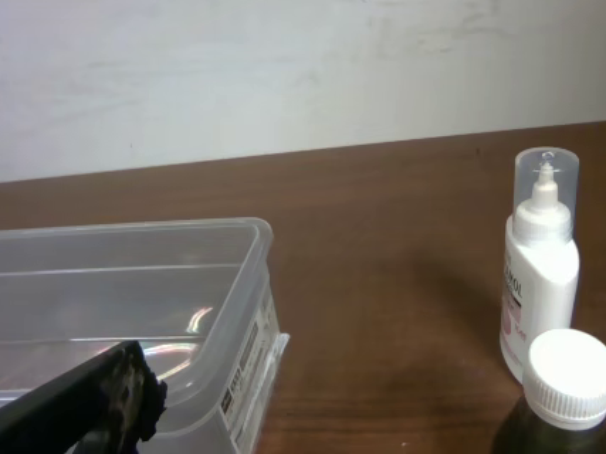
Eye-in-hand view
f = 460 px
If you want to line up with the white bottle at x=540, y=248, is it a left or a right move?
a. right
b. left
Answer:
a.
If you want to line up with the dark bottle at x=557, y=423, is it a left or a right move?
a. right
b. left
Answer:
a.
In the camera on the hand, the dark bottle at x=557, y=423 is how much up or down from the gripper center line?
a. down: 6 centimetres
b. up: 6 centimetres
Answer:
a.
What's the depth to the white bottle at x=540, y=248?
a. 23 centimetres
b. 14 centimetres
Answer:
a.
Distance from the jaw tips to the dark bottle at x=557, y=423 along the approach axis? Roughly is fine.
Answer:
4 centimetres.
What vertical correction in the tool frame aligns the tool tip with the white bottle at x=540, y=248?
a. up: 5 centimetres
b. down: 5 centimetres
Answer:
b.
